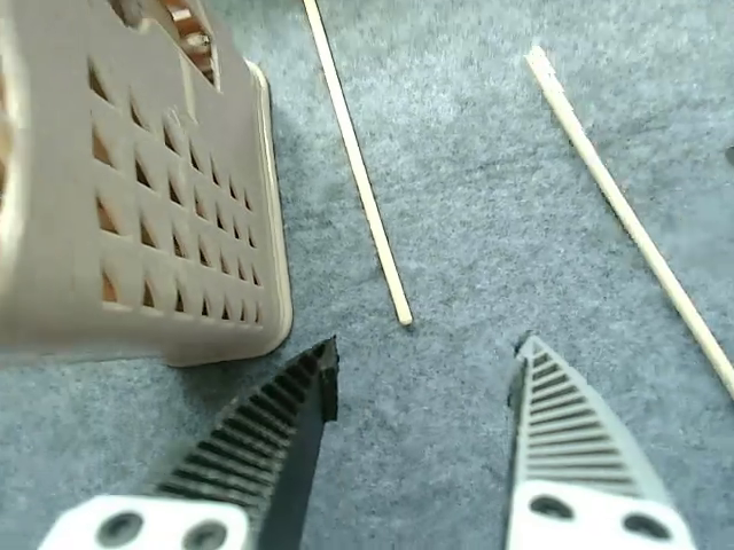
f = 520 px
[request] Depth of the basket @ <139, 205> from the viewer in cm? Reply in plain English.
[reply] The basket @ <139, 205> appears at a camera distance of 12.7 cm.
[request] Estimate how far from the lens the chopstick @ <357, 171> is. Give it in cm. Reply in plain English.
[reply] From the look of it, the chopstick @ <357, 171> is 24.1 cm from the camera.
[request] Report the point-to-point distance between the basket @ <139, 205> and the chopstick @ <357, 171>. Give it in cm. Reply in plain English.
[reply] The distance separating the basket @ <139, 205> and the chopstick @ <357, 171> is roughly 12.9 cm.
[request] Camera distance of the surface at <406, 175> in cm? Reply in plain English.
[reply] Looking through the camera, the surface at <406, 175> is about 23.8 cm away.
